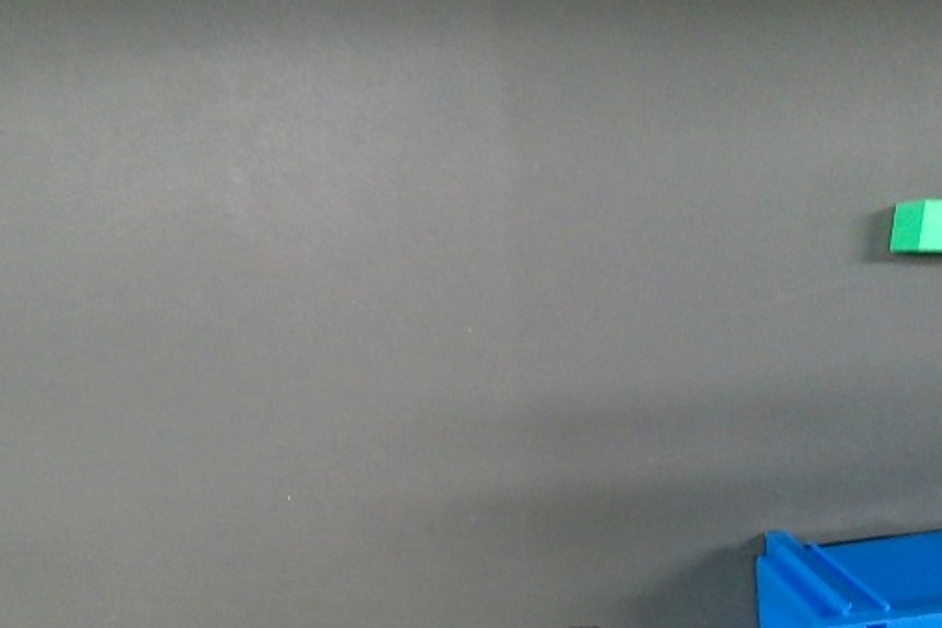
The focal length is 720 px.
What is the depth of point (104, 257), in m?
0.587
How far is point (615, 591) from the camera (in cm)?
62.6
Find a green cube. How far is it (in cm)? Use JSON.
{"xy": [929, 224], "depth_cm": 51.6}
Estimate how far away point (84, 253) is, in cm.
58.7
